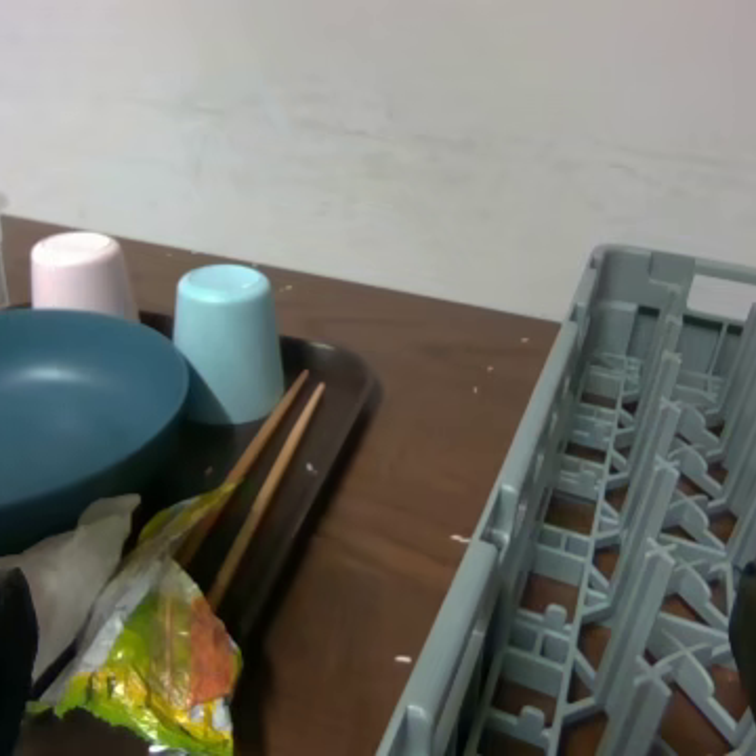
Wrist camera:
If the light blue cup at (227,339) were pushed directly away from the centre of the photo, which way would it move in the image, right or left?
Left
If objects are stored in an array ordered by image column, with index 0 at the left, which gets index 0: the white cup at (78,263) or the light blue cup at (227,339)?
The white cup
